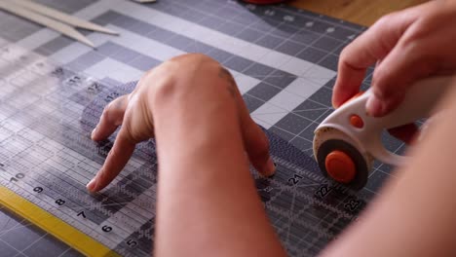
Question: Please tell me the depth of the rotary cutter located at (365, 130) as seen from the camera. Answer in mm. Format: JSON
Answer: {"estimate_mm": 610}

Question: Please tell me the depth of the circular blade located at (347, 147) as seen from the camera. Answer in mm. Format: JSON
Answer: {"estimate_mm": 624}

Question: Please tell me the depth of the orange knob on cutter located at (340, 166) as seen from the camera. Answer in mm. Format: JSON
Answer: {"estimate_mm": 635}

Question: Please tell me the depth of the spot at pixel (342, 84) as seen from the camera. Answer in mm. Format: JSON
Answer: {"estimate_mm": 628}

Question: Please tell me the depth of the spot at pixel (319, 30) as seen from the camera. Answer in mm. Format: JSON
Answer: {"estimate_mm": 834}

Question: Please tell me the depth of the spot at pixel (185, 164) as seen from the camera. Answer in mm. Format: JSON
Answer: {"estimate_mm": 489}

